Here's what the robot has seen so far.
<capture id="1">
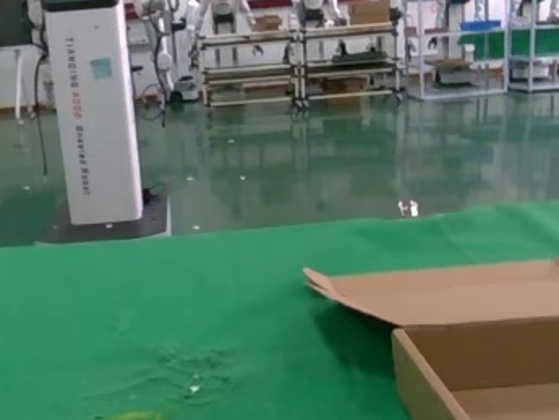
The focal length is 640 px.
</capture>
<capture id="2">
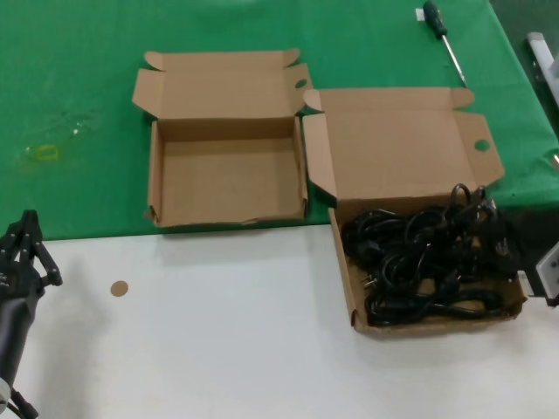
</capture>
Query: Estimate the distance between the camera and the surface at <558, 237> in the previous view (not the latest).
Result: 34.8 in, roughly.
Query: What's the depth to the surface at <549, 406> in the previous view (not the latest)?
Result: 20.4 in from the camera.
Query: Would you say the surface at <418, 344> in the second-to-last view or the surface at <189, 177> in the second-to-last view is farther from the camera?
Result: The surface at <189, 177> in the second-to-last view.
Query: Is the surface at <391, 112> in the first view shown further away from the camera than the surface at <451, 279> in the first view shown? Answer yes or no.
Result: yes
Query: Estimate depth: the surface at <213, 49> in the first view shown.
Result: It's 227.8 in away.
